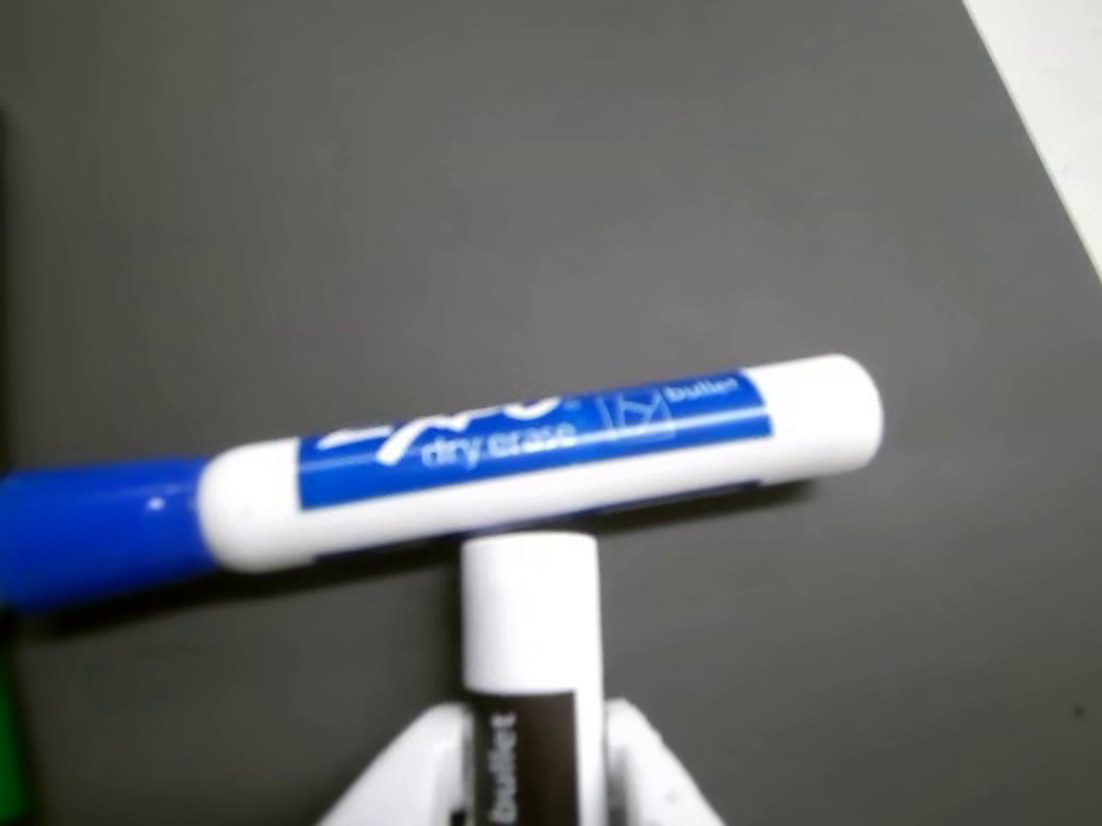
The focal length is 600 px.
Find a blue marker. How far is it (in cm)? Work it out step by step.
Location: (517, 458)
Endpoints: (428, 416), (445, 534)
Apparent span = sqrt((445 - 428)^2 + (534 - 416)^2) = 119 px
True span ≈ 1.6 cm
Distance from the camera = focal length * true span / apparent span = 600 * 1.6 / 119 = 8.1 cm
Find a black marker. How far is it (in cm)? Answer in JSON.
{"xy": [527, 647], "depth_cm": 7.3}
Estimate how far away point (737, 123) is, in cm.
12.5
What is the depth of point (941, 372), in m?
0.11
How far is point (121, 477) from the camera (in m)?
0.08
